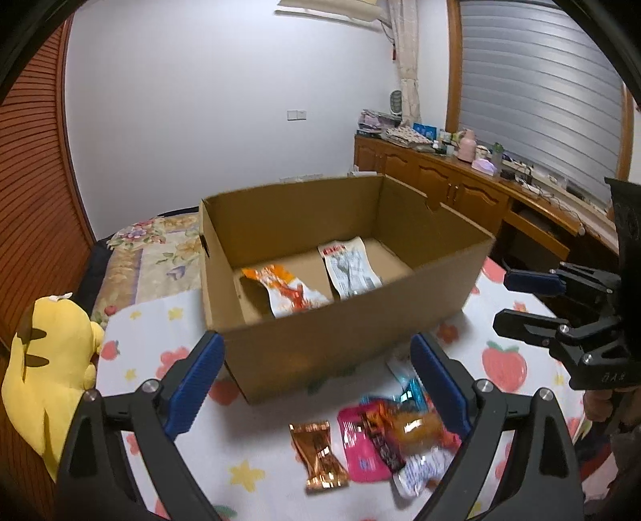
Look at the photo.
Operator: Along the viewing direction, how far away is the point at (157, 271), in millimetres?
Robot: 745 millimetres.
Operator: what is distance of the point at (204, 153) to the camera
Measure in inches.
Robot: 63.5 inches.
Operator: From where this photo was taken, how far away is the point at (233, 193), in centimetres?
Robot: 31.1 centimetres.
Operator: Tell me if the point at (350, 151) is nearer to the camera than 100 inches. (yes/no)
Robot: Yes.
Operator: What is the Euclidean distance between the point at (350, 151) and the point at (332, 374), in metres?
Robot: 2.318 metres.
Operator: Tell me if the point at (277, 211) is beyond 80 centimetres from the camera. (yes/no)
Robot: No.
